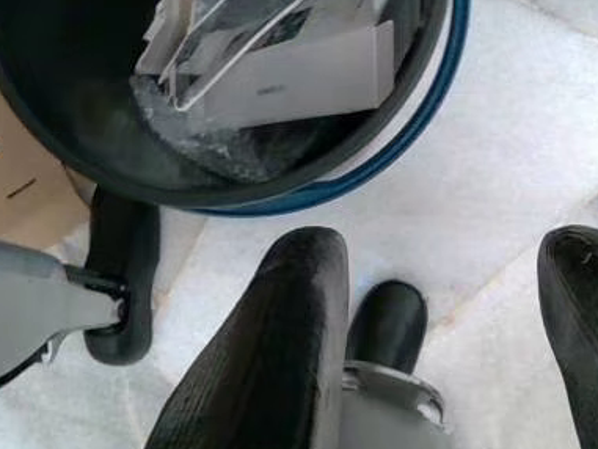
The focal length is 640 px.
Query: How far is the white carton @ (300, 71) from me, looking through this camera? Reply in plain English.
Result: Depth: 44.2 cm.
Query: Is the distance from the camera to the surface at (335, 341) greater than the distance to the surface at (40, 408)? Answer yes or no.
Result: no
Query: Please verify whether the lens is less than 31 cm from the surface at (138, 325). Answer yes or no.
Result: no
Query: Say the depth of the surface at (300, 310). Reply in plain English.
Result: It's about 7.2 cm away.
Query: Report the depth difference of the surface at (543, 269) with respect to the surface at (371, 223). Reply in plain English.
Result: Depth difference is -52.8 cm.
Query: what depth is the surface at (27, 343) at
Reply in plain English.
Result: Estimated at 47.5 cm.
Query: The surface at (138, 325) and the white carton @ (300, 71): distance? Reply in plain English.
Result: roughly 31.5 cm
